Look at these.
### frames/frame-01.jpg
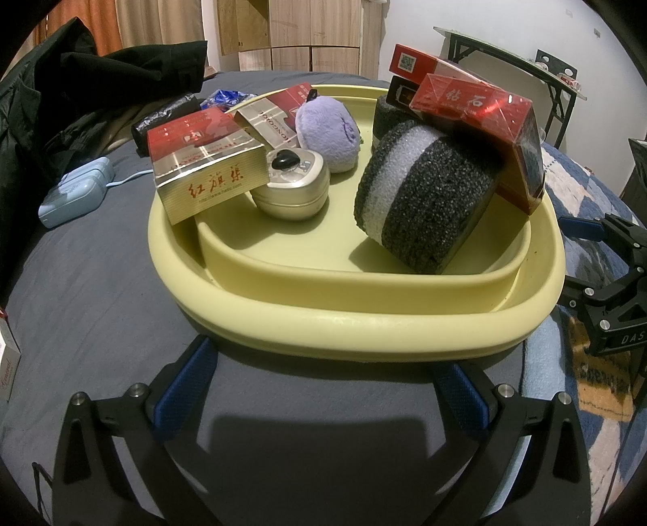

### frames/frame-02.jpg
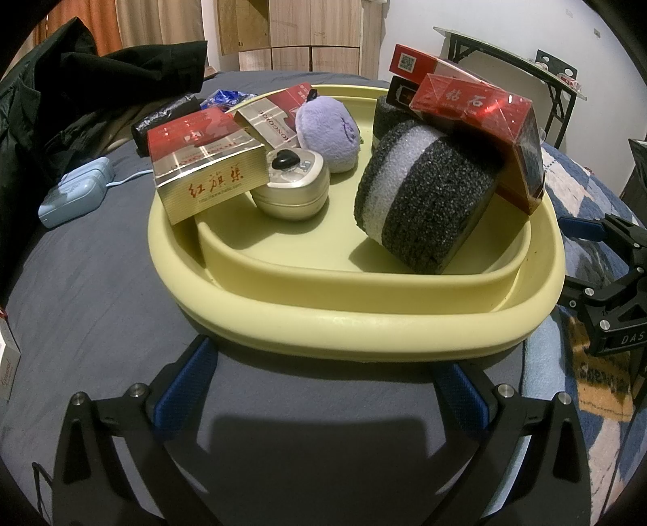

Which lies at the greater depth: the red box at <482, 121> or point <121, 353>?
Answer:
Point <121, 353>.
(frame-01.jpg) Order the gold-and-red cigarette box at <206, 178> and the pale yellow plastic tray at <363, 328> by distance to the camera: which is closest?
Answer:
That's the pale yellow plastic tray.
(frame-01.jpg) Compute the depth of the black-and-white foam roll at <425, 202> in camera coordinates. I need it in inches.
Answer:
Maybe 3.4 in.
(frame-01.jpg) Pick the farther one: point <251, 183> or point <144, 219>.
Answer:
That would be point <144, 219>.
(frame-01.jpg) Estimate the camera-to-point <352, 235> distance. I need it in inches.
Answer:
Roughly 5.6 in.
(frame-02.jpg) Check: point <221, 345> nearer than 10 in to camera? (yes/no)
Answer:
yes
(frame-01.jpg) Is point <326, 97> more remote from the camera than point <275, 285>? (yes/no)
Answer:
yes
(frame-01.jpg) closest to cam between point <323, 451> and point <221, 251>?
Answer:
Closer: point <323, 451>
